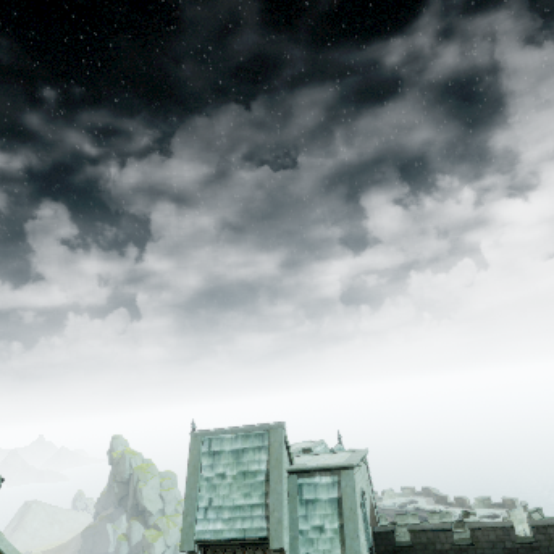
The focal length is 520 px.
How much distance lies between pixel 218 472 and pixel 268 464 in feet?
9.44

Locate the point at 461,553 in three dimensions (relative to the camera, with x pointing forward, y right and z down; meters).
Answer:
(28.72, 10.11, 15.50)

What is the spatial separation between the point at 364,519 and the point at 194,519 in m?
9.92

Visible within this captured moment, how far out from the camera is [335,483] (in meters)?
26.7

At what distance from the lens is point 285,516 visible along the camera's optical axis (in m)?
25.7

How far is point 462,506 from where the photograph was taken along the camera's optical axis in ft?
244

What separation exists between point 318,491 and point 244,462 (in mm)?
4175

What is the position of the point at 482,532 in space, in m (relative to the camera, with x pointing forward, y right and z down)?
(28.66, 11.21, 14.24)

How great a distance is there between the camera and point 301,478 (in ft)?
89.6

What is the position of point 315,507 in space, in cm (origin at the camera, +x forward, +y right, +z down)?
(2633, 189, 1205)

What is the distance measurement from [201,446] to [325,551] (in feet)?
28.0

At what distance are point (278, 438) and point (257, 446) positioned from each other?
1.26 m

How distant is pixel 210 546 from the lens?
2553cm

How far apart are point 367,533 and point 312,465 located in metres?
5.94

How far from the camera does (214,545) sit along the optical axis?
2544cm

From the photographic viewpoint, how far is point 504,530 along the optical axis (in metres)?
28.4

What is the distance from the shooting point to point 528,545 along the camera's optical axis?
1101 inches

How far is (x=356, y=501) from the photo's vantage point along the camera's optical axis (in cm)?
2577
